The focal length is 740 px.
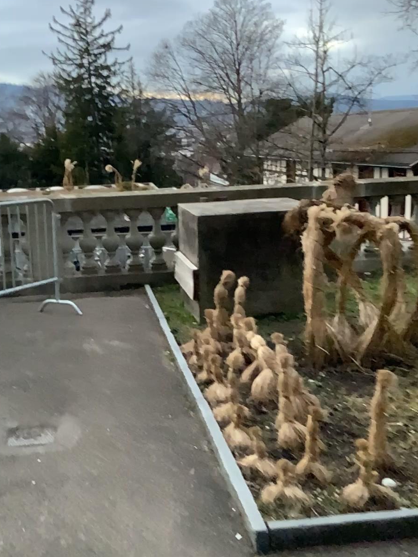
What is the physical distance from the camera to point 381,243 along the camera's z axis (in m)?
4.77

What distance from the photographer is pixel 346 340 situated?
193 inches

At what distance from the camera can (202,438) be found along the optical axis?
156 inches

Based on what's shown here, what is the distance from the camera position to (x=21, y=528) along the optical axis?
9.80 feet

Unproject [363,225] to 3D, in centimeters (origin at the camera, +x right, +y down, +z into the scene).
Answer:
(101, -34, 496)

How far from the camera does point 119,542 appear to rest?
2889 millimetres

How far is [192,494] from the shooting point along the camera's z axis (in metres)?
3.32

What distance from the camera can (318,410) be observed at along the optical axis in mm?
3932

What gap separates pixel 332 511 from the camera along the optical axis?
2.96m

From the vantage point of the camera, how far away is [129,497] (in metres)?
3.28
